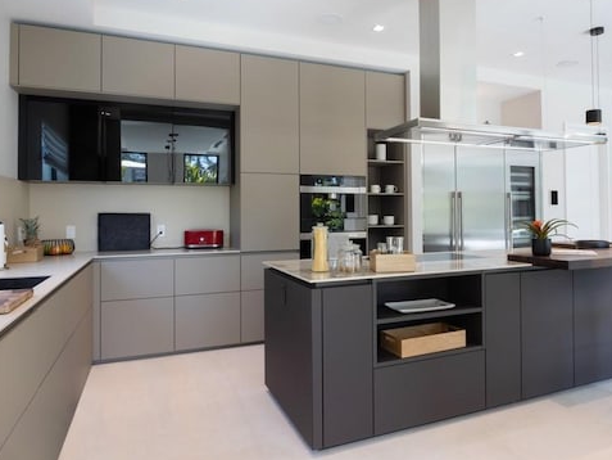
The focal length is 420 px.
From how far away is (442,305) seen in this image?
101 inches

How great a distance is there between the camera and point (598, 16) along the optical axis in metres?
3.51

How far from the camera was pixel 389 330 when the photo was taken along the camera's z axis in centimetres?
271

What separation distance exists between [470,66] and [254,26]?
6.71ft

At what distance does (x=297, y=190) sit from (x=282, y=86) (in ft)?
3.36

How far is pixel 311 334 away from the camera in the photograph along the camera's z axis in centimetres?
220

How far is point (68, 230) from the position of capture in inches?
159

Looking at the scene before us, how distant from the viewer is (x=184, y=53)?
12.6ft

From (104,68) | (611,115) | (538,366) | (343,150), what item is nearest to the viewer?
(538,366)

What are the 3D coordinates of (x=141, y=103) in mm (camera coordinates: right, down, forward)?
(-1484, -1158, 3943)

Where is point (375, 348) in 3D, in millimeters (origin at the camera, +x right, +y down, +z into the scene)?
(381, 640, 2299)

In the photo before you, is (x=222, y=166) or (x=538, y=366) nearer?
(x=538, y=366)

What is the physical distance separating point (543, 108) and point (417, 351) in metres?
4.43

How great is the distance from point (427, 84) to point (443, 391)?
212 centimetres

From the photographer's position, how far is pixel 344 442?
2.27 metres

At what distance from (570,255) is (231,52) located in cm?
333

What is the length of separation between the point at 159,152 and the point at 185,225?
792mm

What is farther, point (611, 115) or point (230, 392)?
point (611, 115)

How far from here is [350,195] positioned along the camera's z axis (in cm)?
438

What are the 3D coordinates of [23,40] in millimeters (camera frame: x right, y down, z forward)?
(-2204, -1494, 3455)

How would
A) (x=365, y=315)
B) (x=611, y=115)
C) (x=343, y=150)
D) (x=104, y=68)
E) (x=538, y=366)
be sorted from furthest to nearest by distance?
(x=611, y=115)
(x=343, y=150)
(x=104, y=68)
(x=538, y=366)
(x=365, y=315)

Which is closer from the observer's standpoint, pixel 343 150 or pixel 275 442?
pixel 275 442

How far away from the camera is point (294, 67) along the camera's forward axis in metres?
4.13
